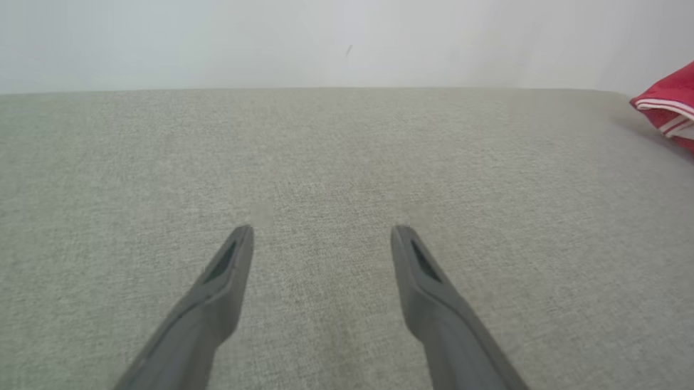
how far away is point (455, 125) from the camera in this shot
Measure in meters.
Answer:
The camera is 0.307 meters from point (455, 125).
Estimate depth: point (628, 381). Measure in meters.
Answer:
About 0.147 meters from the camera.
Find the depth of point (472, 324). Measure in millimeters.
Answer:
It's 71 millimeters away.
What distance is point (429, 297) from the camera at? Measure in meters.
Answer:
I'd say 0.077 meters.
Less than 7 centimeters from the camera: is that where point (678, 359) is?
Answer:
no
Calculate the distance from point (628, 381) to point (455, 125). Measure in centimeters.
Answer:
21.1 centimeters
